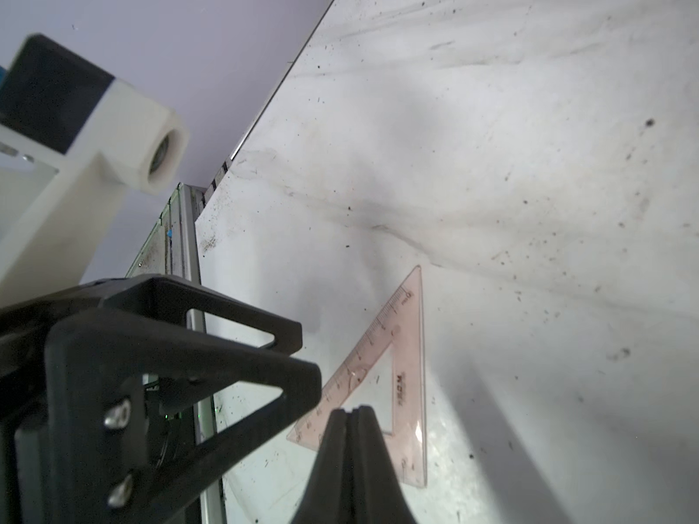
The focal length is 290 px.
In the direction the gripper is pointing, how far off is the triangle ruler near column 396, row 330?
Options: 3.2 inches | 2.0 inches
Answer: 2.0 inches
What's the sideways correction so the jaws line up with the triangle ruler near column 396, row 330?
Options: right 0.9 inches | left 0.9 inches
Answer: right 0.9 inches
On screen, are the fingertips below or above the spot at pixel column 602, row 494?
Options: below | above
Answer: above
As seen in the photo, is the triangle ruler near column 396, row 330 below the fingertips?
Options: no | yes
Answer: no
